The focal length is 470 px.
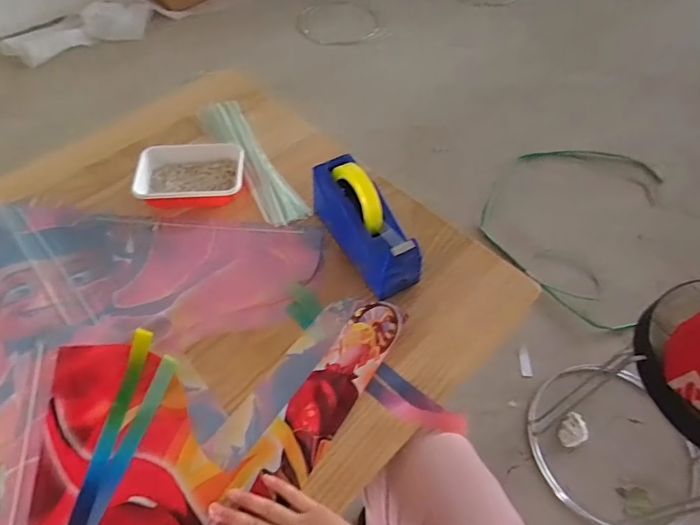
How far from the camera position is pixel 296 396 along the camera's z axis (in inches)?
22.82

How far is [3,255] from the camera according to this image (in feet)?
2.21

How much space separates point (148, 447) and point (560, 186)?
1.39 metres

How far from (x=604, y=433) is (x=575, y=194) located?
73.0 centimetres

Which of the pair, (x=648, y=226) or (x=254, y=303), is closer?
(x=254, y=303)

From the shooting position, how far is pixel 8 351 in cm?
59.2

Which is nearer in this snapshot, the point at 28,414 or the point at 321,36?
the point at 28,414

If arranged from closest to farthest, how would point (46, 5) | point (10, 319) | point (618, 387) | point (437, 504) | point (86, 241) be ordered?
point (437, 504) < point (10, 319) < point (86, 241) < point (618, 387) < point (46, 5)

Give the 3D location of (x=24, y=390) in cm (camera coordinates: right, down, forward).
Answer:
(-39.2, 15.4, 56.1)

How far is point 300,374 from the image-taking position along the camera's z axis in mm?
597

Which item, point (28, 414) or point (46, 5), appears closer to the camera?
point (28, 414)

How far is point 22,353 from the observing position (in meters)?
0.59

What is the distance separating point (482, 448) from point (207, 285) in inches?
29.87

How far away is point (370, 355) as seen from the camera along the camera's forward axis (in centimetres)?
58.7

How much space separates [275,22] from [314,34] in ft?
0.68

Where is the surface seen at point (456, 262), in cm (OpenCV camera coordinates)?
(15.6, 0.1, 69.2)

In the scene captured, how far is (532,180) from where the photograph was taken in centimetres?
158.9

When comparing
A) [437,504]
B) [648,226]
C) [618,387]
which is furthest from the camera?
[648,226]

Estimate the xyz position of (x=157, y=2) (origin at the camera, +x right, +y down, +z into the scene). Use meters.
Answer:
(-0.845, -1.141, 2.055)

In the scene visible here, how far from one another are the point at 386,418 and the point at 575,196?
1170 mm

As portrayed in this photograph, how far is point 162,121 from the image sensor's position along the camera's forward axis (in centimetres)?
90.0

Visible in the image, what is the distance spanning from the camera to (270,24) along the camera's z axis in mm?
2108

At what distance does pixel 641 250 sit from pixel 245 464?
1248 mm
